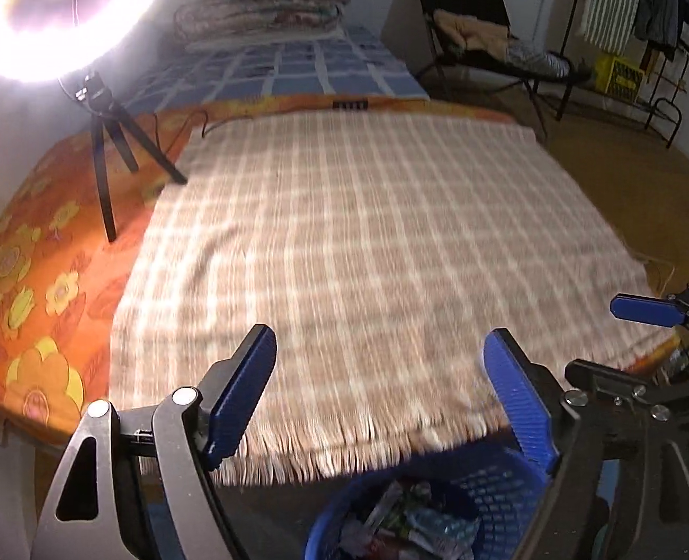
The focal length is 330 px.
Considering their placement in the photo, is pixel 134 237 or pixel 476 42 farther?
pixel 476 42

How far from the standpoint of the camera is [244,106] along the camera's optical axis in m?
0.565

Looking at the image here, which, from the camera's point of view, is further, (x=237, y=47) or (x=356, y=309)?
(x=237, y=47)

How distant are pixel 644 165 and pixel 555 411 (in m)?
2.149

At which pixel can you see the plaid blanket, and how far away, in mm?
(365, 239), 342 mm

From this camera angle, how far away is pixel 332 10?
3.212ft

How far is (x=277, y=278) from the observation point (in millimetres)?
308

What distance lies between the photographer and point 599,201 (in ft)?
3.176

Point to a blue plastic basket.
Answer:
(498,488)

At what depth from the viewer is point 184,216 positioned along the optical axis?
0.356 m

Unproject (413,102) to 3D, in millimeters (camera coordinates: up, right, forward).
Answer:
(373, 142, 606)

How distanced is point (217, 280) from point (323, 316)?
0.111 m

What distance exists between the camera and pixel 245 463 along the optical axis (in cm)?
21.0

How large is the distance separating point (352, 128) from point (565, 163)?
1.148 meters

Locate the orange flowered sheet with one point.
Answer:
(32, 292)

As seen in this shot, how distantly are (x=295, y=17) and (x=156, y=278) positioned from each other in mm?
1230

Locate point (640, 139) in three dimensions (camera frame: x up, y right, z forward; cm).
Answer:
(97.7, 216.0, 147.7)

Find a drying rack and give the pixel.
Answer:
(687, 62)

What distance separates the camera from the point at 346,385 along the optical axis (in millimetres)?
250

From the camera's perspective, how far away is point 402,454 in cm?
21.8

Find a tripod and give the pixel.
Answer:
[99,152]

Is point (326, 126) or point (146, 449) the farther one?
point (326, 126)
